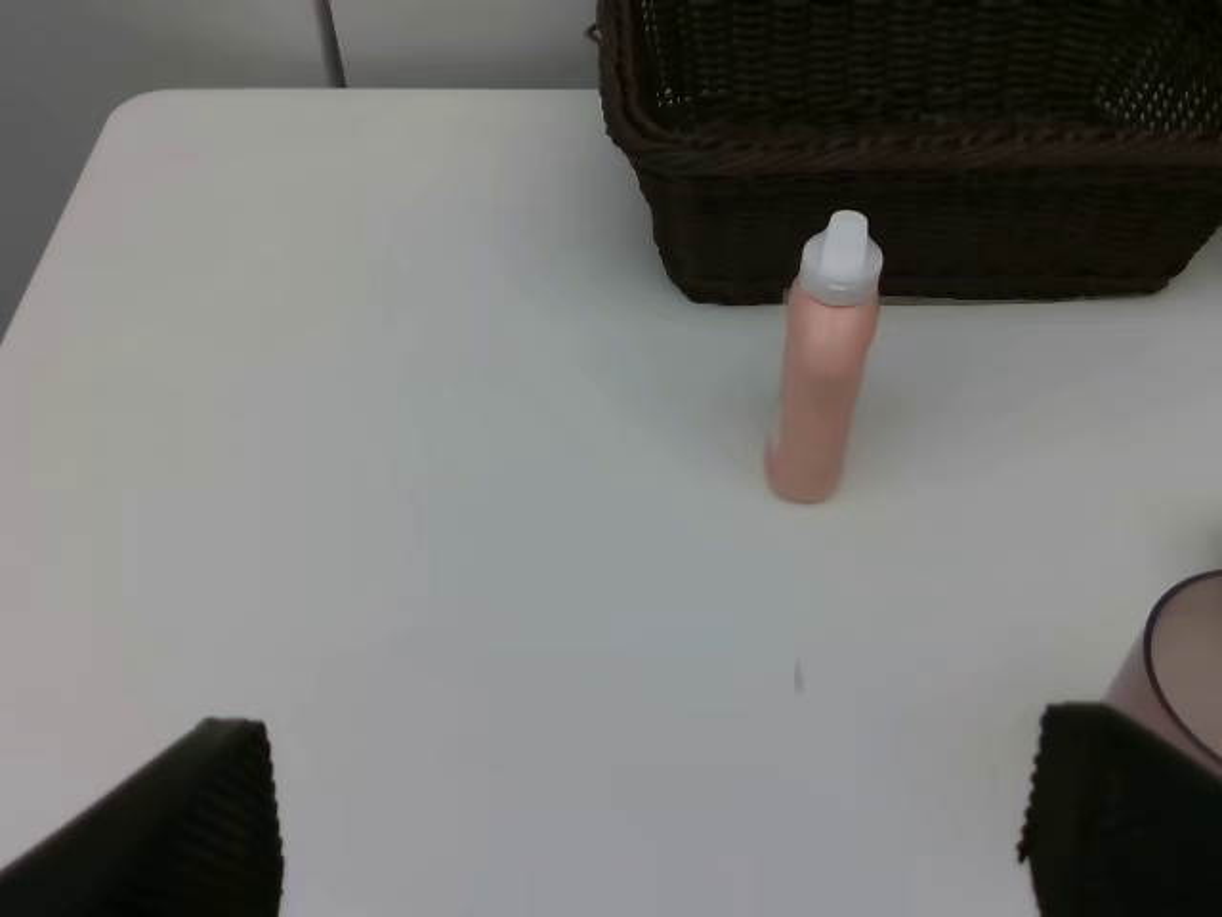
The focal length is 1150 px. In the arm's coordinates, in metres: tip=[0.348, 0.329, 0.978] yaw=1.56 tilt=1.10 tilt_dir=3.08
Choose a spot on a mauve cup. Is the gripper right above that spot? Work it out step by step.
Mauve cup: at (1173, 715)
Spot straight below the gripper: below the image
Offset right in the image ≈ 0.143 m
Offset up in the image ≈ 0.078 m
Image right, in the arm's axes = (cos(yaw), sin(yaw)) = (cos(1.56), sin(1.56)) = (0.011, 1.000)
Image up, in the arm's axes = (-sin(yaw), cos(yaw)) = (-1.000, 0.011)
Move = offset right · image right + offset up · image up = 0.143 · (0.011, 1.000) + 0.078 · (-1.000, 0.011) = (-0.076, 0.144) m
Goal = tip + move = (0.348, 0.329) + (-0.076, 0.144) = (0.272, 0.473) m
Distance to move = √((-0.076)² + 0.144²) = 0.163 m
Lined up (within 0.02 m)? 0.163 ≥ 0.02, so no
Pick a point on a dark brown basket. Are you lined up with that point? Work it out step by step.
Dark brown basket: at (1024, 148)
Spot straight below the gripper: below the image
Offset right in the image ≈ 0.170 m
Offset up in the image ≈ 0.329 m
Image right, in the arm's axes = (cos(yaw), sin(yaw)) = (cos(1.56), sin(1.56)) = (0.011, 1.000)
Image up, in the arm's axes = (-sin(yaw), cos(yaw)) = (-1.000, 0.011)
Move = offset right · image right + offset up · image up = 0.170 · (0.011, 1.000) + 0.329 · (-1.000, 0.011) = (-0.327, 0.174) m
Goal = tip + move = (0.348, 0.329) + (-0.327, 0.174) = (0.021, 0.503) m
Distance to move = √((-0.327)² + 0.174²) = 0.370 m
Lined up (within 0.02 m)? 0.370 ≥ 0.02, so no
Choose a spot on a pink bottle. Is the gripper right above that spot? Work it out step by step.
Pink bottle: at (833, 295)
Spot straight below the gripper: below the image
Offset right in the image ≈ 0.083 m
Offset up in the image ≈ 0.238 m
Image right, in the arm's axes = (cos(yaw), sin(yaw)) = (cos(1.56), sin(1.56)) = (0.011, 1.000)
Image up, in the arm's axes = (-sin(yaw), cos(yaw)) = (-1.000, 0.011)
Move = offset right · image right + offset up · image up = 0.083 · (0.011, 1.000) + 0.238 · (-1.000, 0.011) = (-0.237, 0.086) m
Goal = tip + move = (0.348, 0.329) + (-0.237, 0.086) = (0.111, 0.415) m
Distance to move = √((-0.237)² + 0.086²) = 0.252 m
Lined up (within 0.02 m)? 0.252 ≥ 0.02, so no
